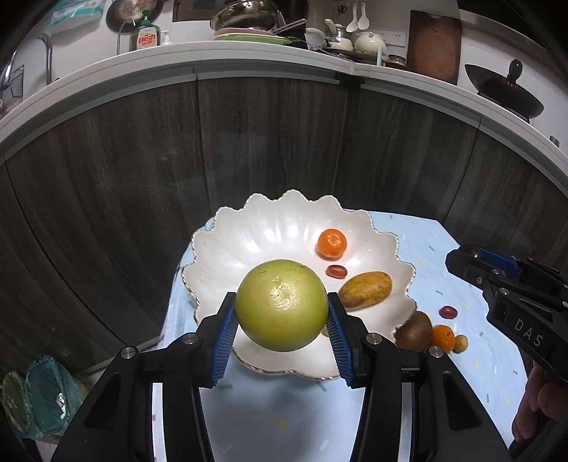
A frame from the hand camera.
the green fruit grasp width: 4 cm
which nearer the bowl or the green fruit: The green fruit
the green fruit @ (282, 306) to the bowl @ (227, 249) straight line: 23 cm
